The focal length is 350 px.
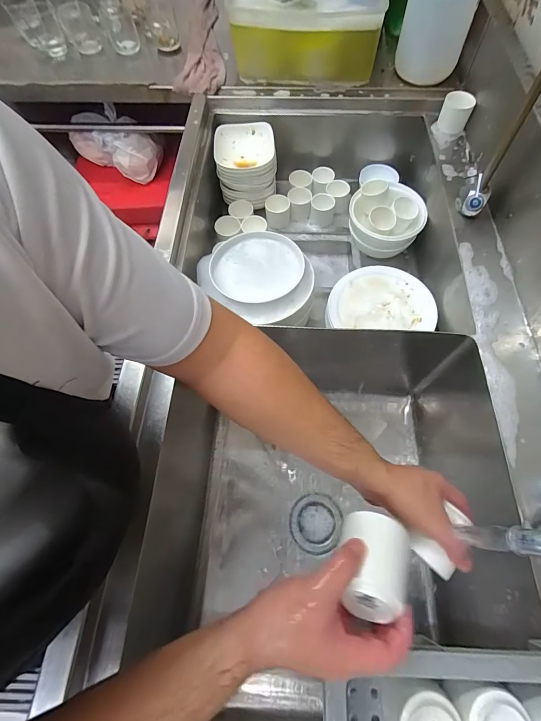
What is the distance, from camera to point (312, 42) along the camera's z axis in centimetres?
70.5

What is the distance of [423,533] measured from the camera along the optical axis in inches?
15.60

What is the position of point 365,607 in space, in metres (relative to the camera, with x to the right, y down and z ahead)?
(0.089, 0.218, 0.337)

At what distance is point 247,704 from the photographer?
2.312 feet

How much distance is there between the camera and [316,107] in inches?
31.50

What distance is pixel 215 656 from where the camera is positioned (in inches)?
12.14

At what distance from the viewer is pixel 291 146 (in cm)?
90.9

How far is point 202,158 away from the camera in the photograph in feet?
2.526

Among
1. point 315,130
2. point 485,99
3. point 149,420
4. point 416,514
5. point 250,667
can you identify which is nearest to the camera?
point 250,667

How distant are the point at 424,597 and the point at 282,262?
29.43 inches

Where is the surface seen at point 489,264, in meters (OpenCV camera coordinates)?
(0.423, -0.189, 0.621)

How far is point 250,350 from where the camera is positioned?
1.104 ft

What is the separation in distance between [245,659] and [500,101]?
1.016 meters

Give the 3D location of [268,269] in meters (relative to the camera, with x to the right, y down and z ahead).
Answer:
(0.002, -0.201, 0.719)

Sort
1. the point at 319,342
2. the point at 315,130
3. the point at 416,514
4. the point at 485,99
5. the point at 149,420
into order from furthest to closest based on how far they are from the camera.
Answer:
the point at 315,130 → the point at 485,99 → the point at 319,342 → the point at 149,420 → the point at 416,514

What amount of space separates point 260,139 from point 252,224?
0.725 ft

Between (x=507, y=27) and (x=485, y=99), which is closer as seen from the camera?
(x=507, y=27)

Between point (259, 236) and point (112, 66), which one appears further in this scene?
point (112, 66)

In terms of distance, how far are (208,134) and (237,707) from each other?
115.1cm

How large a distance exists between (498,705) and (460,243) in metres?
0.645

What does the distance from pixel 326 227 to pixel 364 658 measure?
87.7 cm

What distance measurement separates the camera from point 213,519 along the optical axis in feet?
2.818
